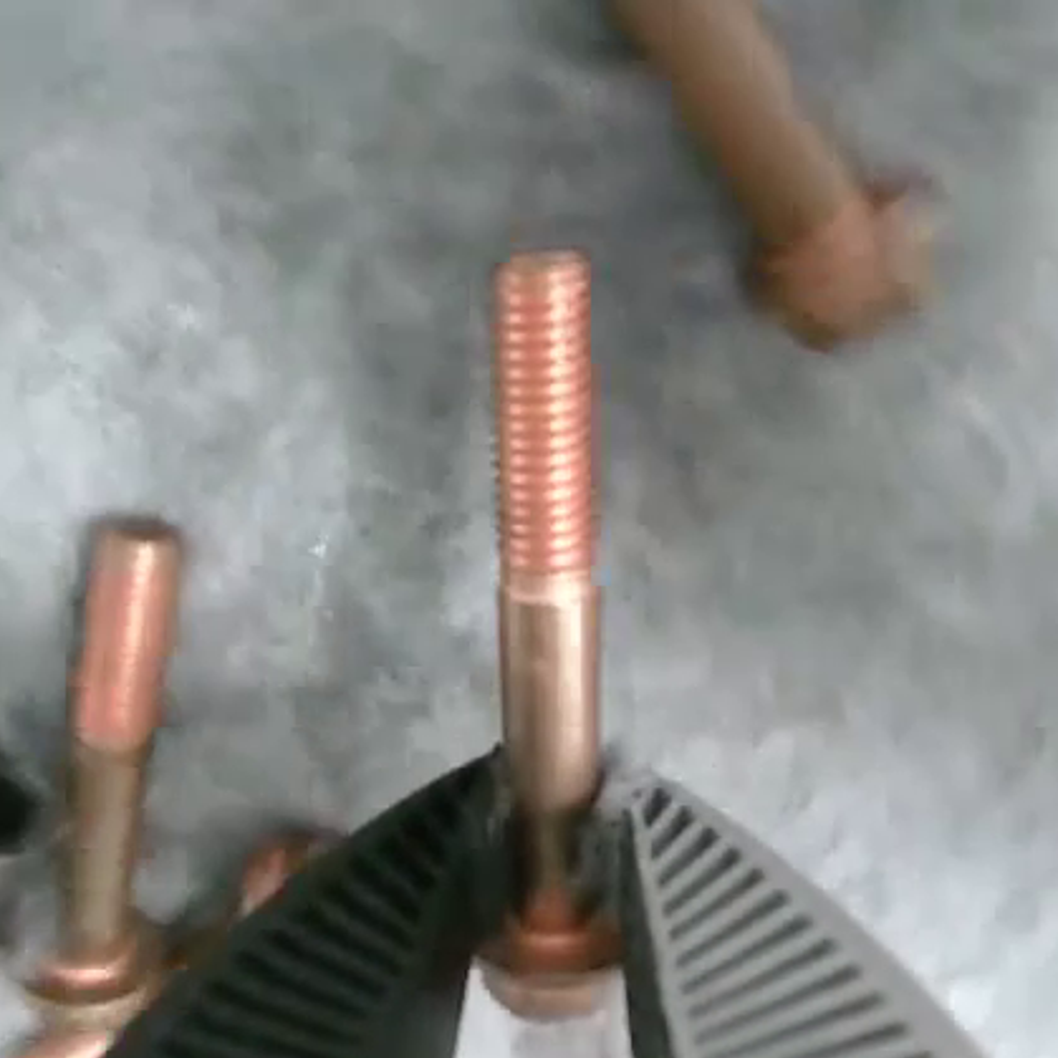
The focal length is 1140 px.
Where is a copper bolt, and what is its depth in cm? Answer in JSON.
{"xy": [554, 940], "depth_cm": 12.0}
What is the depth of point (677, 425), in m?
0.129
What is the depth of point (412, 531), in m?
0.136
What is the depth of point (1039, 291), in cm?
12.1
